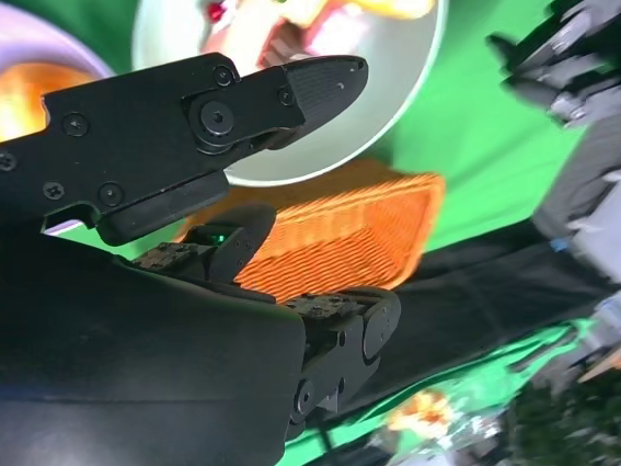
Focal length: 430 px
For pixel x=401, y=83 versus pixel x=600, y=377, the deeper object is pixel x=600, y=377.
Comparing pixel x=610, y=376 and pixel x=506, y=8, the smaller distance from the camera belongs to pixel x=506, y=8.
The distance between the lens and pixel x=424, y=219 is 18 in.
